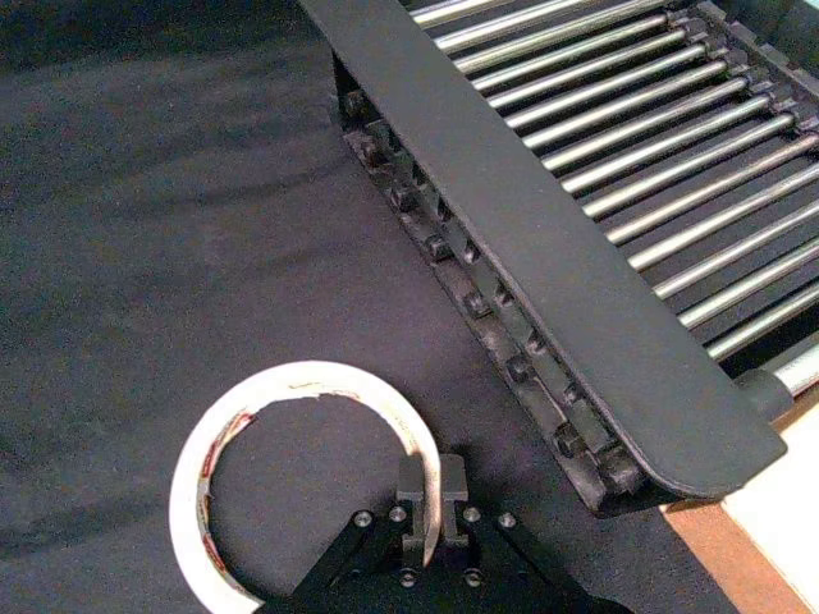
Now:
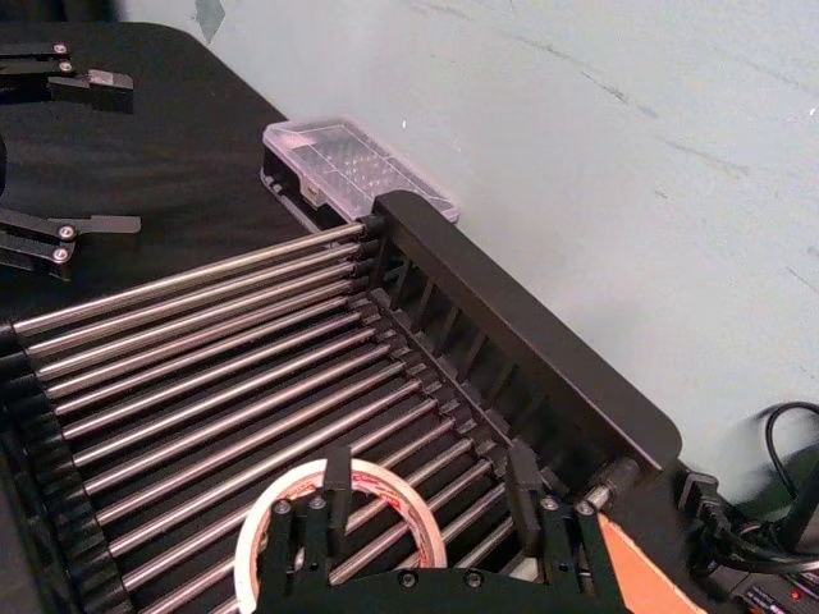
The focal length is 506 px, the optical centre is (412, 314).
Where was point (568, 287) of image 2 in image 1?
out of view
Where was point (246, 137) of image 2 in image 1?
out of view
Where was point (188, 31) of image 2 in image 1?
out of view
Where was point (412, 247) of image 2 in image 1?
out of view
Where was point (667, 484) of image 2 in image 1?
out of view
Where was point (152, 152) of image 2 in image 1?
out of view
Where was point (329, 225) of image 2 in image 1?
out of view
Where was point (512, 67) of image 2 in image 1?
out of view
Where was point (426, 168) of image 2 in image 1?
out of view
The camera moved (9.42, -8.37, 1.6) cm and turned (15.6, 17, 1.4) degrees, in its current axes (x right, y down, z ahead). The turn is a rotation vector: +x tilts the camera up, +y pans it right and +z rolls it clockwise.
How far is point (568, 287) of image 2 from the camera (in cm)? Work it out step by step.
Match in image 1: out of view, so can't triangulate
Depth by eye ≈ 35.0 cm
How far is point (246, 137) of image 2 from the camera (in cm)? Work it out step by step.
Match in image 1: out of view, so can't triangulate
Depth by eye ≈ 48.6 cm
